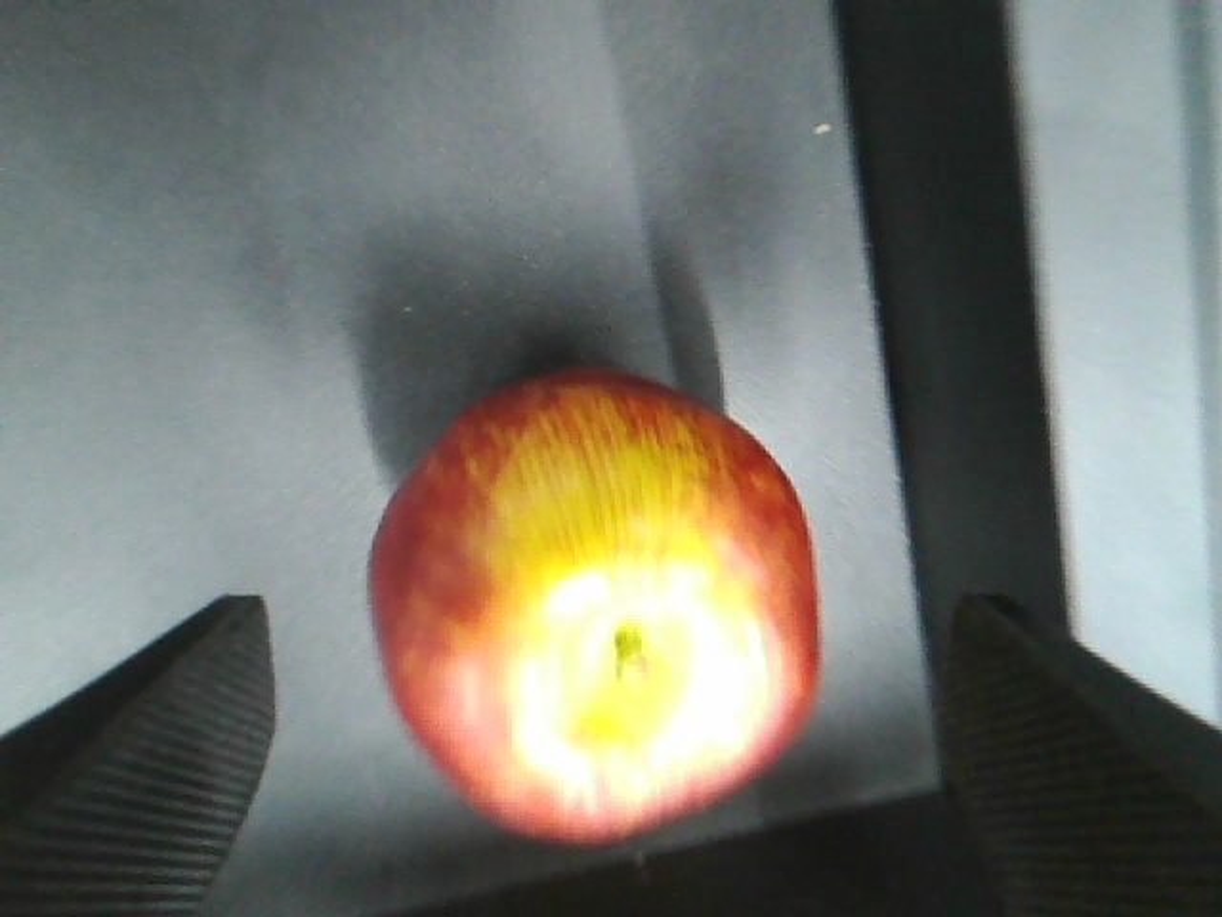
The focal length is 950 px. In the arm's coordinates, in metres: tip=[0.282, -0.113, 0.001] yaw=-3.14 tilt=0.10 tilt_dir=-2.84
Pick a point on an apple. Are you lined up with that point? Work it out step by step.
Apple: at (592, 564)
Where the gripper would land: (603, 597)
Offset right in the picture ≈ -0.002 m
Offset up in the picture ≈ 0.004 m
Picture right, in the arm's axes = (cos(yaw), sin(yaw)) = (cos(-3.14), sin(-3.14)) = (-1.000, -0.002)
Picture up, in the arm's axes = (-sin(yaw), cos(yaw)) = (0.002, -1.000)
Move = offset right × picture right + offset up × picture up = -0.002 × (-1.000, -0.002) + 0.004 × (0.002, -1.000) = (0.002, -0.004) m
Goal = tip + move = (0.282, -0.113) + (0.002, -0.004) = (0.284, -0.117) m
Distance to move = √(0.002² + (-0.004)²) = 0.004 m
Lined up (within 0.02 m)? 0.004 < 0.02, so yes
